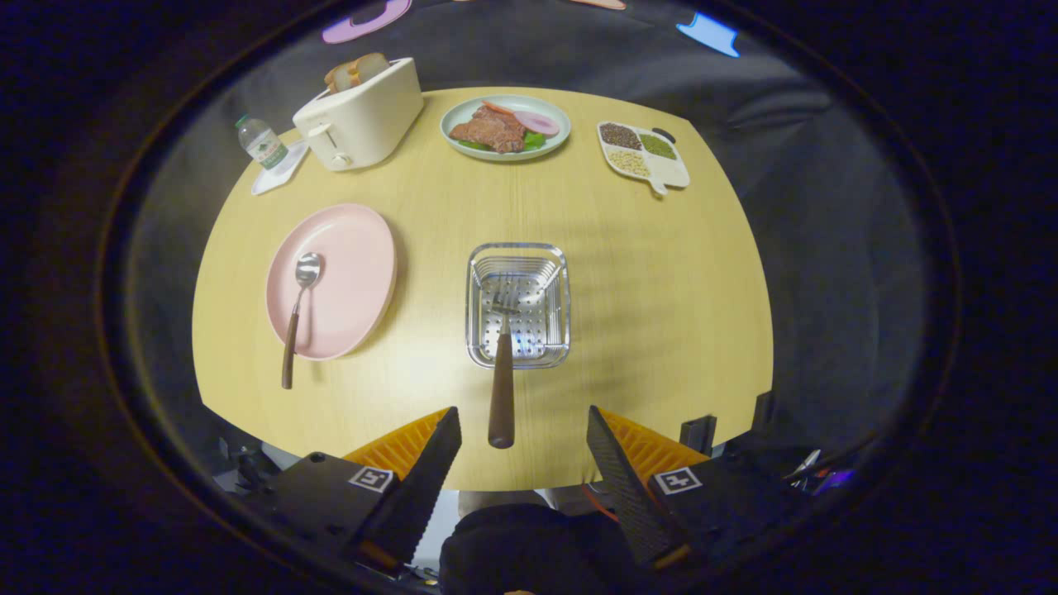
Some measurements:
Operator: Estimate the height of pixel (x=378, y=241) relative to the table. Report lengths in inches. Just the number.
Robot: 0.9
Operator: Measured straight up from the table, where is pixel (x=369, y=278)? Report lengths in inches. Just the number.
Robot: 0.7
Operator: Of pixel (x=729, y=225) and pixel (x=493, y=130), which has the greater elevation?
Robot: pixel (x=493, y=130)
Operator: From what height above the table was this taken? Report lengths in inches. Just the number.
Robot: 12.0
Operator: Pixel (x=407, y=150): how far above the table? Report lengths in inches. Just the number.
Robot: 0.8
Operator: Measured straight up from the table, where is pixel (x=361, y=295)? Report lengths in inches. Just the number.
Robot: 0.6
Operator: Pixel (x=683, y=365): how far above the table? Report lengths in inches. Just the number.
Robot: 0.0
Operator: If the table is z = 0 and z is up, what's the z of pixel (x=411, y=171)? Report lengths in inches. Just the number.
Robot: 0.6
